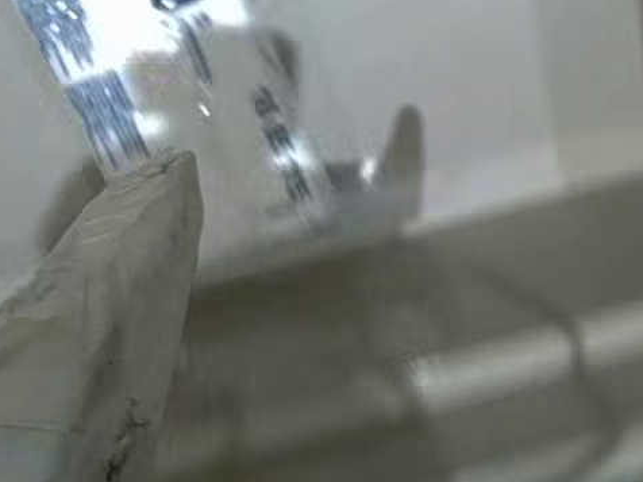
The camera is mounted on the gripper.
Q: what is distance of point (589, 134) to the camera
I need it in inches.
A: I'd estimate 18.3 inches.
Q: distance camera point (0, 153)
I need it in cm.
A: 45.2 centimetres or so.
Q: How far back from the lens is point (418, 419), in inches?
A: Its depth is about 13.1 inches.
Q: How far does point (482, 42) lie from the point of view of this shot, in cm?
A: That's 44.5 centimetres.
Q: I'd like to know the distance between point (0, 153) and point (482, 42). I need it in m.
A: It's about 0.248 metres.
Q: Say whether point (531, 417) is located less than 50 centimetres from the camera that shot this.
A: Yep
